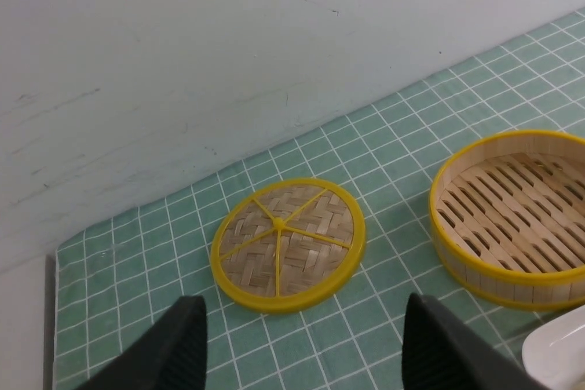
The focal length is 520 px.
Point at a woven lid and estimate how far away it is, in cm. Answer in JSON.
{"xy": [292, 233], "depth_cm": 72.8}
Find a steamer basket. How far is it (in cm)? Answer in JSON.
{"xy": [536, 207], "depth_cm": 65.0}
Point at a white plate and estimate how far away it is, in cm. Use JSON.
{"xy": [565, 347], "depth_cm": 54.7}
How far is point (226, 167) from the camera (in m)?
0.920
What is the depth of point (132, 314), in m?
0.769
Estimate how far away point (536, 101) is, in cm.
80.0
